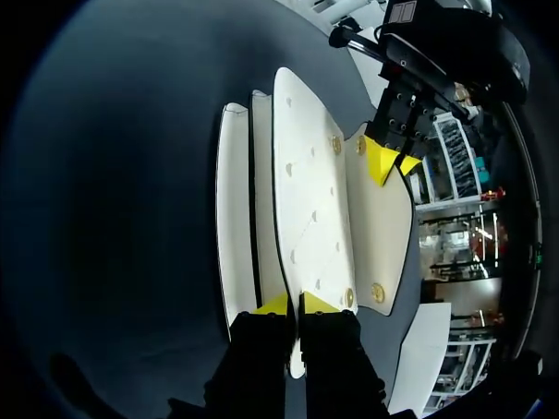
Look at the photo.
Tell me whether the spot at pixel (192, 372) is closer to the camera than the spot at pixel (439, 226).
yep
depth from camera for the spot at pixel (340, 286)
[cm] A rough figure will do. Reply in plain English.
Maybe 15 centimeters.
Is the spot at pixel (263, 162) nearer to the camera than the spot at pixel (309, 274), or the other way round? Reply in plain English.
That would be the spot at pixel (309, 274).
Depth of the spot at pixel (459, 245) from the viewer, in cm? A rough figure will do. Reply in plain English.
That's 209 centimeters.
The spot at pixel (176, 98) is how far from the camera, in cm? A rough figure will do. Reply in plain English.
I'd say 13 centimeters.
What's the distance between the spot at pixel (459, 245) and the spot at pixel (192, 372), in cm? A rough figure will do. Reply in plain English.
About 357 centimeters.
